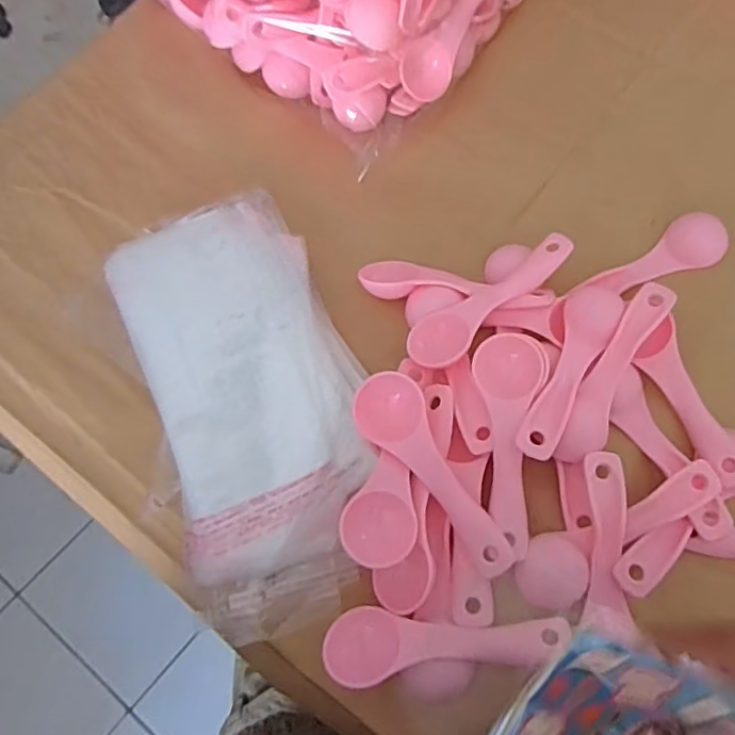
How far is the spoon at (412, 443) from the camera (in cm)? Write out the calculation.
Edge pixels: (364, 382), (516, 557)
Real size across the line of sight ≈ 11.6 cm
Apparent size = √((516 − 364)² + (557 − 382)²) = 232 px
Focal length ≈ 620 px
Depth = focal length × real size ÷ apparent size = 620 × 11.6 ÷ 232 = 31.0 cm
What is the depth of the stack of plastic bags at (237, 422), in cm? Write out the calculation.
Edge pixels: (199, 210), (313, 613)
Real size across the line of sight ≈ 22.6 cm
Apparent size = √((313 − 199)² + (613 − 210)²) = 419 px
Depth = focal length × real size ÷ apparent size = 620 × 22.6 ÷ 419 = 33.4 cm
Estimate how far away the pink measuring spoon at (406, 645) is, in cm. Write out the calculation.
Edge pixels: (322, 652), (569, 623)
Real size across the line of sight ≈ 11.6 cm
Apparent size = √((569 − 322)² + (652 − 623)²) = 249 px
Depth = focal length × real size ÷ apparent size = 620 × 11.6 ÷ 249 = 28.9 cm
